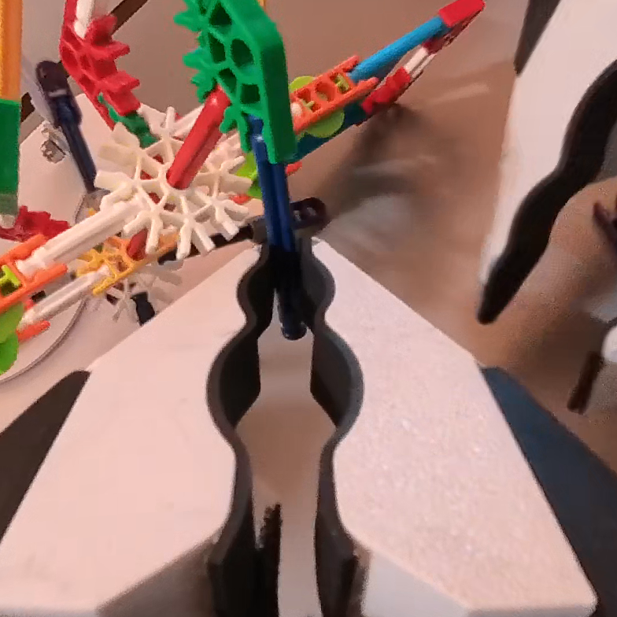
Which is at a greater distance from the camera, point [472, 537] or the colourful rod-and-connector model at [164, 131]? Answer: The colourful rod-and-connector model at [164, 131] is further.
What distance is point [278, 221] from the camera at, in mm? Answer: Depth: 128 millimetres.
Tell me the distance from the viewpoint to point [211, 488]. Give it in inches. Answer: It's roughly 3.0 inches from the lens.
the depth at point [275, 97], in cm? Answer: Close to 10.9 centimetres.
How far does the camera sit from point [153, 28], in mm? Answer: It's 355 millimetres away.
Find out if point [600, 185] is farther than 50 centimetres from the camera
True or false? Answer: False.
